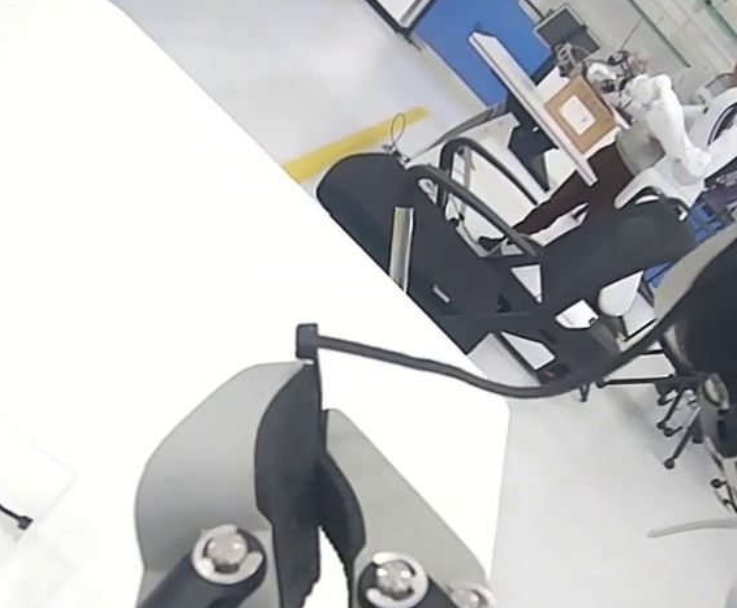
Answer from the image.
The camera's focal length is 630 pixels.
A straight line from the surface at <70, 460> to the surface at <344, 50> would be four hundred fifty-one centimetres long.
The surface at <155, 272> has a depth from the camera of forty-one centimetres.
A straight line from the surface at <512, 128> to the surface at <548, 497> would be one hundred forty-three centimetres long.
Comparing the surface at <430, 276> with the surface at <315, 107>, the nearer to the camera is the surface at <430, 276>.
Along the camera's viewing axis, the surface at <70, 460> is twenty-seven centimetres out.
